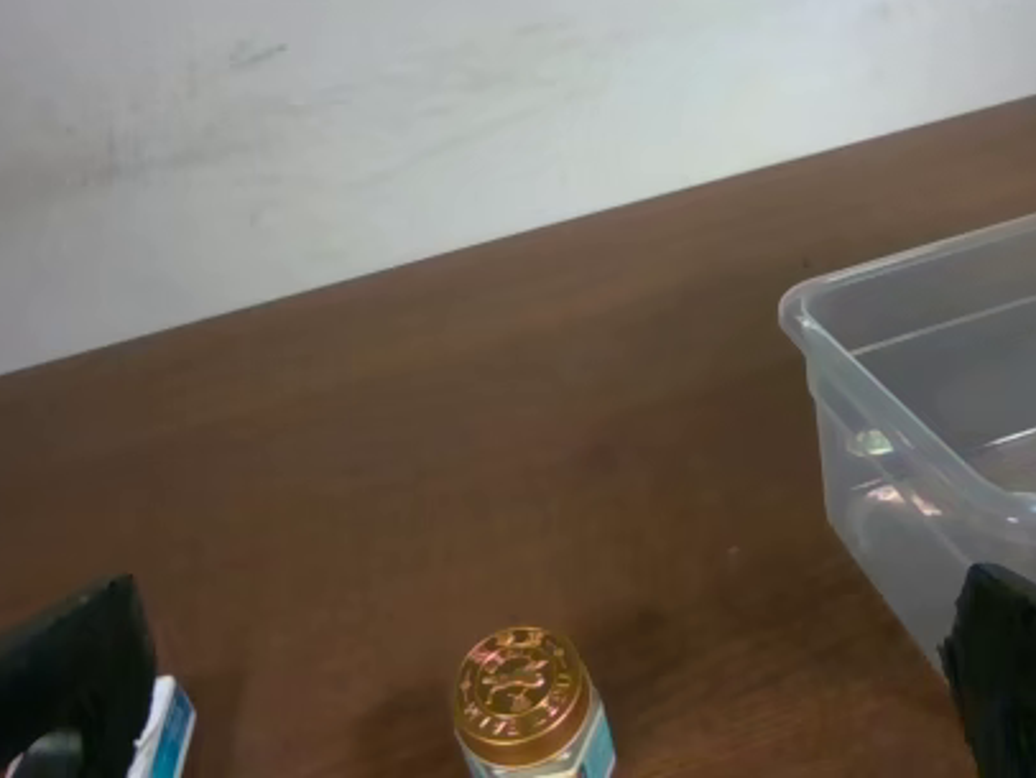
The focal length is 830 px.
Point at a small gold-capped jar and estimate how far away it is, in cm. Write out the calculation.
Position in the image: (532, 723)
Edge pixels: (455, 702), (600, 702)
Span in pixels = 600 - 455 = 145 px
Physical span ≈ 4.0 cm
Distance from the camera = focal length · physical span / span in pixels = 830 · 4.0 / 145 = 22.9 cm
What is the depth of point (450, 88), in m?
0.575
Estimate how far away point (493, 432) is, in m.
0.421
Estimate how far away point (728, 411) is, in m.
0.400
